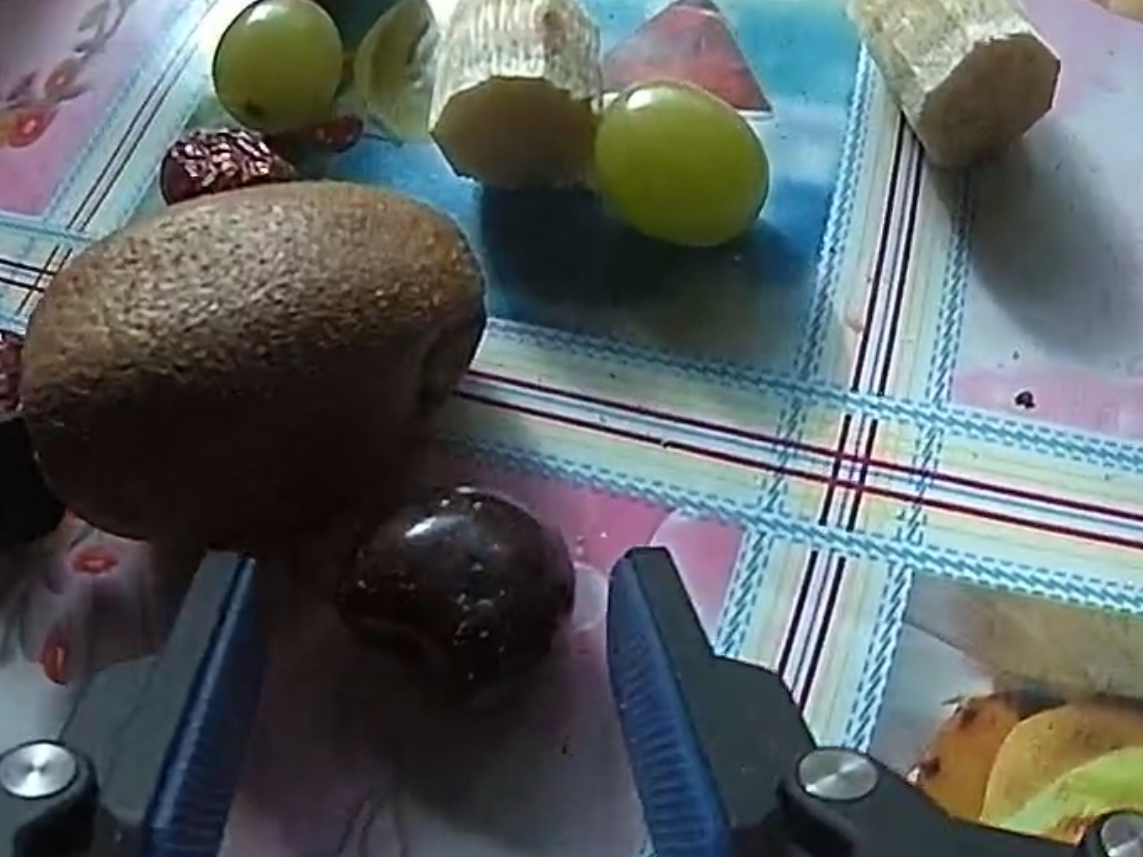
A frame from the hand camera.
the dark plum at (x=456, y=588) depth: 11cm
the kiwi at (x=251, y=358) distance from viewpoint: 12cm
